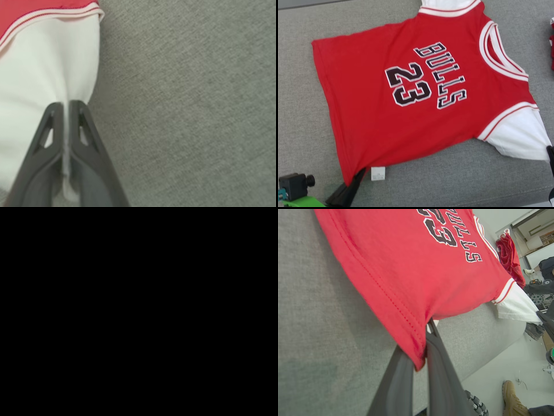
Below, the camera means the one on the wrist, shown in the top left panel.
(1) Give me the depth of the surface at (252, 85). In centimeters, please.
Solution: Close to 16.0 cm.
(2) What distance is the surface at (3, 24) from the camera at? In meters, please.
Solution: I'd say 0.204 m.
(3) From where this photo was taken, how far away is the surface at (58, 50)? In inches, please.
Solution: Close to 5.4 in.
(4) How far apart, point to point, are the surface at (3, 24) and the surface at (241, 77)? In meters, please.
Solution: Roughly 0.167 m.
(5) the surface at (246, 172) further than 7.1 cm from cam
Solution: Yes
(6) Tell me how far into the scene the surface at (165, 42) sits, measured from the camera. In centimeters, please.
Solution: I'd say 17.8 cm.
